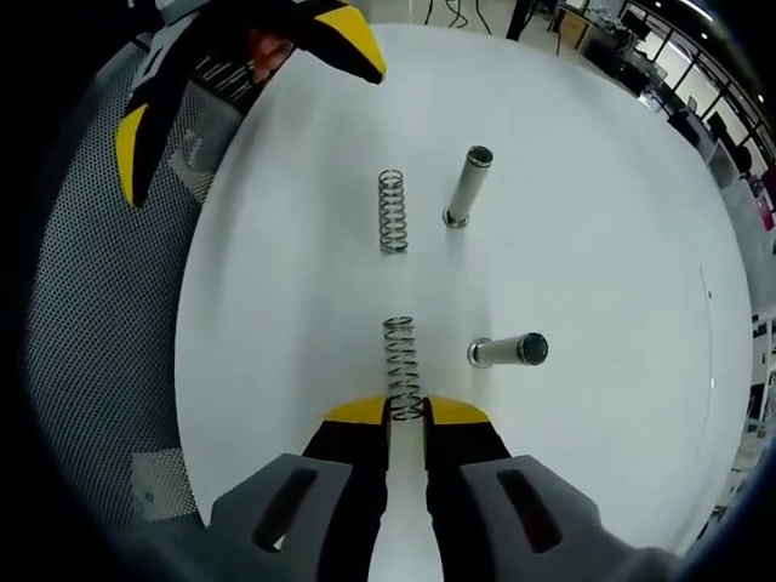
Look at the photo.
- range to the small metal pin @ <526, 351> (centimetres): 7.7
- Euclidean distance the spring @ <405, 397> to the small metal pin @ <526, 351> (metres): 0.071
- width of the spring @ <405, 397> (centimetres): 1.6
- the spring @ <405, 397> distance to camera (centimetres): 12.4
